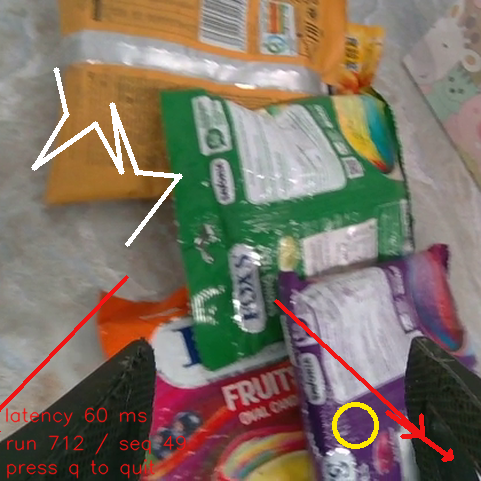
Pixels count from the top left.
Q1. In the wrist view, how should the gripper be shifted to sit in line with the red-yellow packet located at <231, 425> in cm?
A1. left 2.1 centimetres; down 10.7 centimetres

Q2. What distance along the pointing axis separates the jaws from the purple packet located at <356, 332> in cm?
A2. 9.7 centimetres

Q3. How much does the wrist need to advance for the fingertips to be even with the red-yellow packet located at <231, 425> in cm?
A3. 6.4 centimetres

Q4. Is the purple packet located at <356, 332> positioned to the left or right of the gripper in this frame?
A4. right

